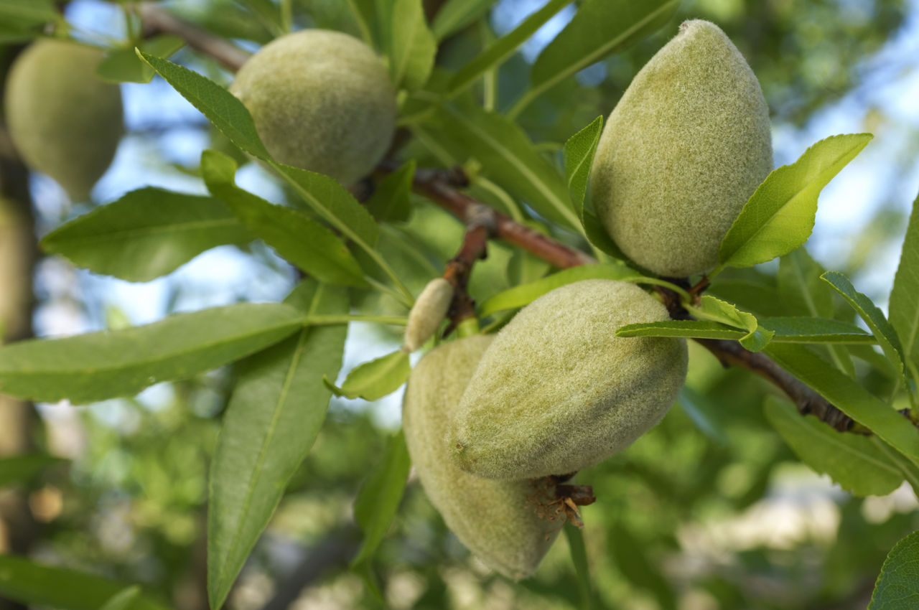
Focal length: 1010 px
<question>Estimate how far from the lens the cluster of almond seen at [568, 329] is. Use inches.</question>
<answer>The cluster of almond seen at [568, 329] appears at a camera distance of 5.6 in.</answer>
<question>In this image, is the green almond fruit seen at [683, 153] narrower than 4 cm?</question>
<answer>yes</answer>
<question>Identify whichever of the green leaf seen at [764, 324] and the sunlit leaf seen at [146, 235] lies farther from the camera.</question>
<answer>Of the green leaf seen at [764, 324] and the sunlit leaf seen at [146, 235], the more remote from the camera is the sunlit leaf.</answer>
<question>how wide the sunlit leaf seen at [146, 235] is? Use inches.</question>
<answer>The width across the sunlit leaf seen at [146, 235] works out to 0.7 in.</answer>
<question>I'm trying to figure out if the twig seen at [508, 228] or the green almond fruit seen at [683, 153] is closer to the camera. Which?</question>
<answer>Of the two, the twig seen at [508, 228] and the green almond fruit seen at [683, 153], the one nearest the camera is the green almond fruit.</answer>
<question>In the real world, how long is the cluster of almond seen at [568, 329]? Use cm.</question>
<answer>At full length, the cluster of almond seen at [568, 329] measures close to 8.1 cm.</answer>
